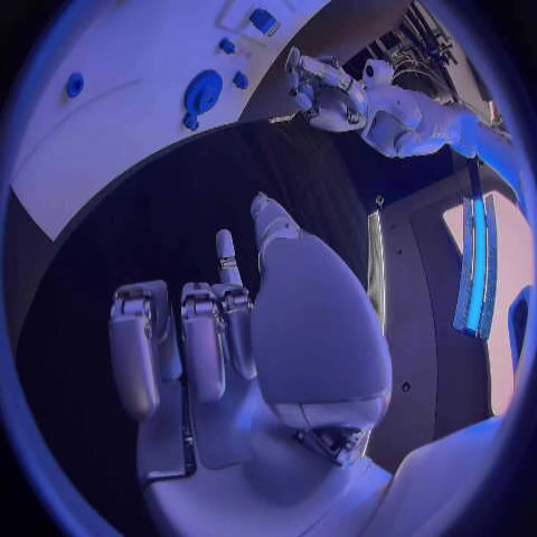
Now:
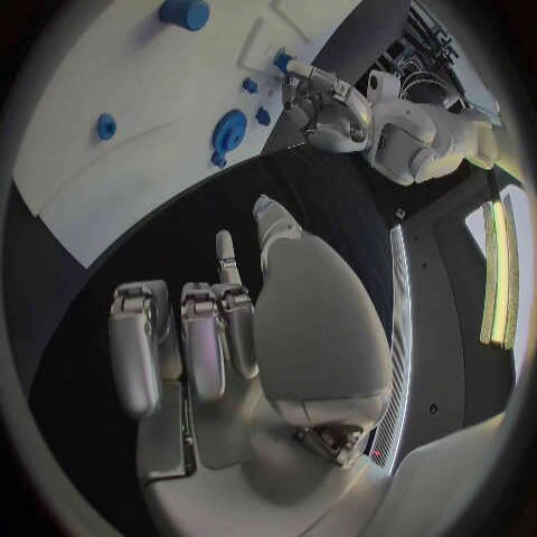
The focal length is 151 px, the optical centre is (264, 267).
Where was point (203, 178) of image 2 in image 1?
[174, 141]
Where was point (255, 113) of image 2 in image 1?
[232, 76]
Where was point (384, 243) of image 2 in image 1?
[362, 227]
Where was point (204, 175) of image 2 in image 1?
[175, 138]
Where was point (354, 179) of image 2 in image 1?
[335, 161]
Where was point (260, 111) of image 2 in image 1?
[237, 74]
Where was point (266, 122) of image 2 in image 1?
[244, 87]
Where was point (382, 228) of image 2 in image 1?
[360, 213]
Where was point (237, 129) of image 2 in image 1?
[212, 90]
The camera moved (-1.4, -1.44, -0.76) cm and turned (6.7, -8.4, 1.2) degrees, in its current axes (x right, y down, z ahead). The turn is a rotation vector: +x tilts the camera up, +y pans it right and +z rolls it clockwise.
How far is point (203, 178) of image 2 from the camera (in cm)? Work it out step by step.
Match in image 1: (174, 141)
Lens distortion: too large to triangulate
Estimated depth ≈ 23.4 cm
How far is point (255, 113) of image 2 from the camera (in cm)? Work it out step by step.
Match in image 1: (232, 76)
Lens distortion: too large to triangulate
Estimated depth ≈ 20.2 cm
